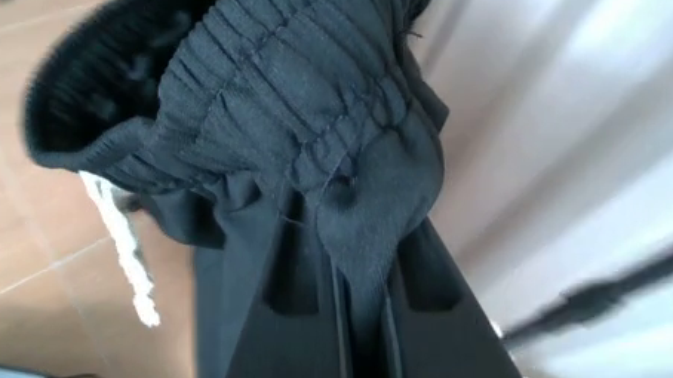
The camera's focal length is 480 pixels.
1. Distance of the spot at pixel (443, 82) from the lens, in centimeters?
About 100.6 cm from the camera.
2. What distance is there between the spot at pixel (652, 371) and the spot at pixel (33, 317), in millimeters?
It comes to 1335 mm.
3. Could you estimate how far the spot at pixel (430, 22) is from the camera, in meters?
I'd estimate 0.936 m.
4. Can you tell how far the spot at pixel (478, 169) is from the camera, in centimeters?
The camera is 106.8 cm from the spot at pixel (478, 169).
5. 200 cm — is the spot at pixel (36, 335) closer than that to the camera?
Yes.
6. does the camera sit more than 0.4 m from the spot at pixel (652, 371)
Yes.
